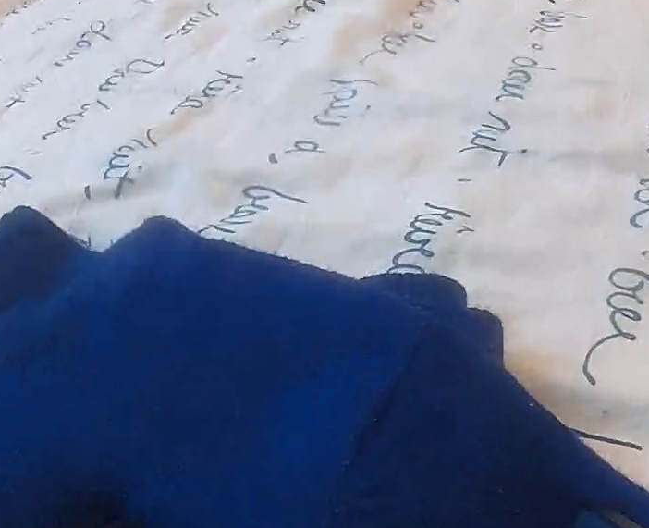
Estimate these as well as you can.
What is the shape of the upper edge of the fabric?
It is uneven, with a few rounded peaks and a slope down towards the right.
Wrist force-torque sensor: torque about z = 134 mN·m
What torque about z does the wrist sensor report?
The wrist sensor reports a torque of 134 mN·m about z.
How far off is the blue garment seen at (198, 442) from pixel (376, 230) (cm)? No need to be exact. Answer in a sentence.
Pixel (376, 230) and the blue garment seen at (198, 442) are 10 cm apart.
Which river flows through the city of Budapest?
The Danube
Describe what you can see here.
A dark blue piece of fabric lies over a pale surface covered with rows of cursive handwriting.
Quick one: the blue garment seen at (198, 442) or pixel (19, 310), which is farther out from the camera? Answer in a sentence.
Of the two, pixel (19, 310) and the blue garment seen at (198, 442), the farther is pixel (19, 310).
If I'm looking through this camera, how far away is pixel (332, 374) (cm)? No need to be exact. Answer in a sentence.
Measured from the camera, pixel (332, 374) is 15 cm away.
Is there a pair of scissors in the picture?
No, there are no scissors in the picture.
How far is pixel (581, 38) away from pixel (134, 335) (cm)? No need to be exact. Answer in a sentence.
Pixel (581, 38) and pixel (134, 335) sit about 26 cm from each other.
